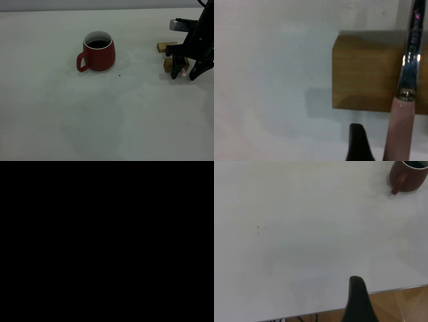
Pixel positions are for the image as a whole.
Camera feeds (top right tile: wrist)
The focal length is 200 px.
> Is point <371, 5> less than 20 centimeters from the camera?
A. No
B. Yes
B
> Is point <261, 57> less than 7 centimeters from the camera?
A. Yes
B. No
B
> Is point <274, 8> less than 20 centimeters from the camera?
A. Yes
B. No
A
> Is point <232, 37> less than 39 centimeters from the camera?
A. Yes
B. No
A
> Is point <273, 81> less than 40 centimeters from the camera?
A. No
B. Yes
B
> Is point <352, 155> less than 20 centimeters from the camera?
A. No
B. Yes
B
